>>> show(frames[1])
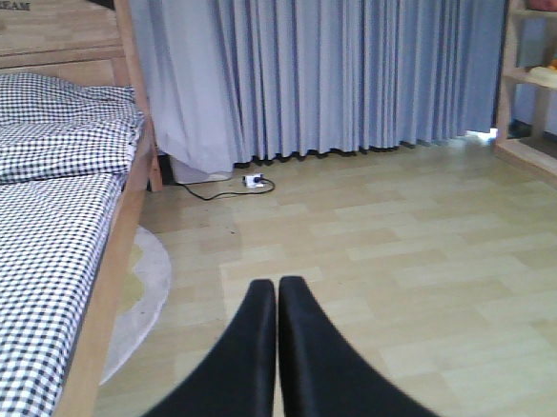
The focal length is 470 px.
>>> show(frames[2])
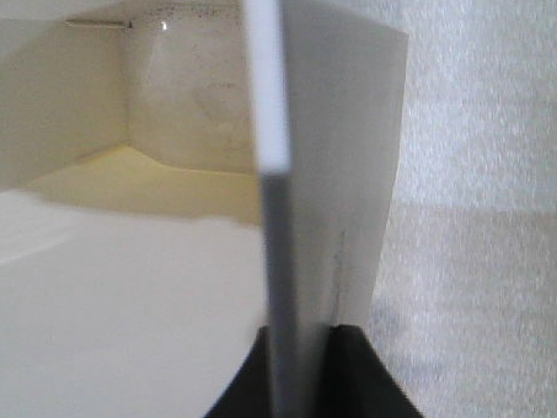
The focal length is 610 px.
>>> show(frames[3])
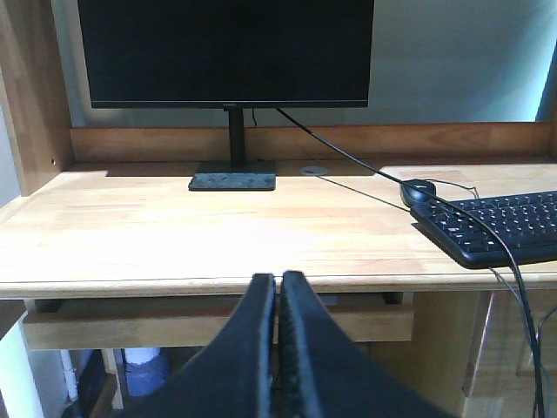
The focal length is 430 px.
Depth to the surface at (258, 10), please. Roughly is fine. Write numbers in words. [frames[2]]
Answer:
Seven centimetres.
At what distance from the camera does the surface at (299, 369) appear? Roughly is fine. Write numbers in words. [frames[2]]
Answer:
Ten centimetres.
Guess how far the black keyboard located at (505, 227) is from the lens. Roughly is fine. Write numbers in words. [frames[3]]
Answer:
Sixty-one centimetres.
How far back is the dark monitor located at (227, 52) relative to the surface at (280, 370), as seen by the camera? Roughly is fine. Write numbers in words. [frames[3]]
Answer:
Sixty-eight centimetres.
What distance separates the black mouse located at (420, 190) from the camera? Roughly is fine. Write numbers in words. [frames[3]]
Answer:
Seventy-four centimetres.
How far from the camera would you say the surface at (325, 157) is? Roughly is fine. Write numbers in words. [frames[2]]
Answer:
Ten centimetres.
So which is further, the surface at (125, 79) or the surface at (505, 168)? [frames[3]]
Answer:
The surface at (505, 168).
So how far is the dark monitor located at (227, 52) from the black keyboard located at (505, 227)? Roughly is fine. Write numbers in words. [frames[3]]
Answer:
Fifty-four centimetres.
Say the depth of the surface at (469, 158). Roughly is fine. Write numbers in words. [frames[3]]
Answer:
One hundred centimetres.
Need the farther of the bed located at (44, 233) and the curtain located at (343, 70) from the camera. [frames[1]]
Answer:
The curtain.
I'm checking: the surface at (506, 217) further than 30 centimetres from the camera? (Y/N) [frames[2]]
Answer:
Y.
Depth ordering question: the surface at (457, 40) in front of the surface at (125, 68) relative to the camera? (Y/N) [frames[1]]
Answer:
N.
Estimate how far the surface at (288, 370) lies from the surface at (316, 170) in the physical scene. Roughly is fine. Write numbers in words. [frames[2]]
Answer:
Three centimetres.
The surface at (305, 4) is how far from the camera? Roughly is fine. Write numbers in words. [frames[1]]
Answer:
Two hundred forty-nine centimetres.
